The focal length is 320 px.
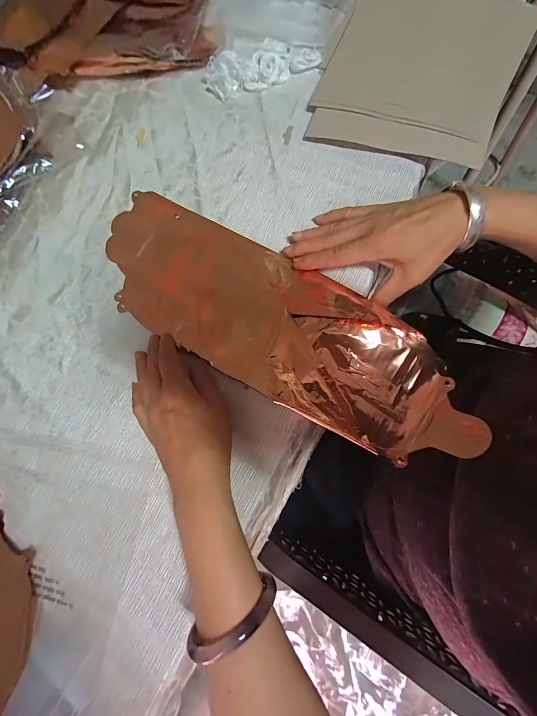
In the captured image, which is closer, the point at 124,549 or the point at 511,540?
the point at 511,540

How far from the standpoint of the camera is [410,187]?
350mm

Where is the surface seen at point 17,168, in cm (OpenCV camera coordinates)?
(-29.9, -22.7, 37.5)

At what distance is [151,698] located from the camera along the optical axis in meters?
0.260

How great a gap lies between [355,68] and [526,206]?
11.75 inches

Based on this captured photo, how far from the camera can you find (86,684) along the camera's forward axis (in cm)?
26.5

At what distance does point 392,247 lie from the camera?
29.5cm

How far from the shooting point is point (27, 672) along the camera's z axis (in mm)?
269

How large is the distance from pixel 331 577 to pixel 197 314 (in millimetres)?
348

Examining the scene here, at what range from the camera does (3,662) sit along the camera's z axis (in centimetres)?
27.4

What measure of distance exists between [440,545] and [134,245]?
0.436m

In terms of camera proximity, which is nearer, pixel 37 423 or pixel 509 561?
pixel 509 561

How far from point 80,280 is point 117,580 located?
12.21 inches

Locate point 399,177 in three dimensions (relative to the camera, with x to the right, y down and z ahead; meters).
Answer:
(0.142, -0.198, 0.350)

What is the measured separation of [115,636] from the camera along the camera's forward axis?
0.272m

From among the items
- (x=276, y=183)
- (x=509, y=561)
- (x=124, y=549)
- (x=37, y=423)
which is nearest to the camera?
(x=509, y=561)

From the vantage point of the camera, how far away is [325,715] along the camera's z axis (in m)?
0.224

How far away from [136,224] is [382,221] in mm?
274

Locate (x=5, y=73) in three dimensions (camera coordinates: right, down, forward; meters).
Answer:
(-0.317, -0.345, 0.378)

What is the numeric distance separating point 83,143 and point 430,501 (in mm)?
584

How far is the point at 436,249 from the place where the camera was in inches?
11.74

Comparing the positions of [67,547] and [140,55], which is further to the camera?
[140,55]

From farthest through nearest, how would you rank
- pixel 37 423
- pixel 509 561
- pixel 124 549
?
pixel 37 423 > pixel 124 549 > pixel 509 561
